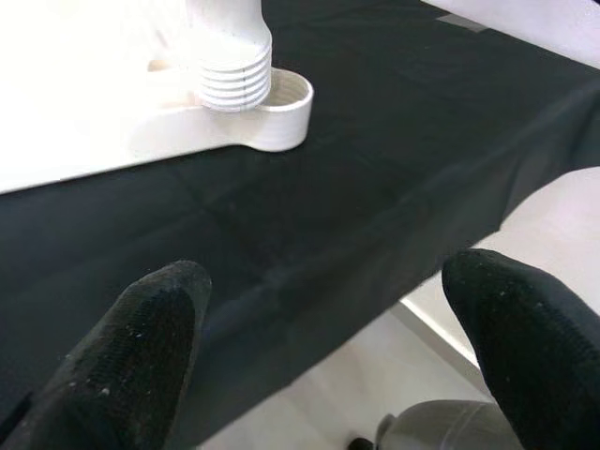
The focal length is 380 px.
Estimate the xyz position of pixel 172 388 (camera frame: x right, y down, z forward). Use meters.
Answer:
(-0.026, 0.032, 0.075)

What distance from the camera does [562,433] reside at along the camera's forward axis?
61mm

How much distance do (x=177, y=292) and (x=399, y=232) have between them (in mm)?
240

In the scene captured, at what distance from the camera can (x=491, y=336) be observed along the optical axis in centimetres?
7.9

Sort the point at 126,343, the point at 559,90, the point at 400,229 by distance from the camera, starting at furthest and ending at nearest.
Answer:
1. the point at 559,90
2. the point at 400,229
3. the point at 126,343

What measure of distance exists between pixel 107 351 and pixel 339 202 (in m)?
0.235

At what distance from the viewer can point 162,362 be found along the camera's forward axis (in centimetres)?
7.2

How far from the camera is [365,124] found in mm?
345

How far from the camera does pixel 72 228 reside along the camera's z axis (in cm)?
24.7

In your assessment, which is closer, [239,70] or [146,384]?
[146,384]

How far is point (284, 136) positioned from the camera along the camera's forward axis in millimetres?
298

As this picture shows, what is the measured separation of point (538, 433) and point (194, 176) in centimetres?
25.8

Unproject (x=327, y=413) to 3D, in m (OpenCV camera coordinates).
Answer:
(0.061, 0.490, 0.989)

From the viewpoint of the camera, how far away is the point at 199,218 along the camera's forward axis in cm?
26.2

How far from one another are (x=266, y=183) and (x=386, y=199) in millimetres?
94

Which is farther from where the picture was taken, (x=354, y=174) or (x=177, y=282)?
(x=354, y=174)

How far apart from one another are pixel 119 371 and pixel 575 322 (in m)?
0.075

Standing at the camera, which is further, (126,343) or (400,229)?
(400,229)

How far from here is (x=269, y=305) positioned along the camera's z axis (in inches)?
9.36

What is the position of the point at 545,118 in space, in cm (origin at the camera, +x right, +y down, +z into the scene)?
(25.2, -11.2, 39.7)

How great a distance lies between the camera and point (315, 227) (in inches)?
10.70

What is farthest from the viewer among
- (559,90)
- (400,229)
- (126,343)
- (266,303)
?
(559,90)

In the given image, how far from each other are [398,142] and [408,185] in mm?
47
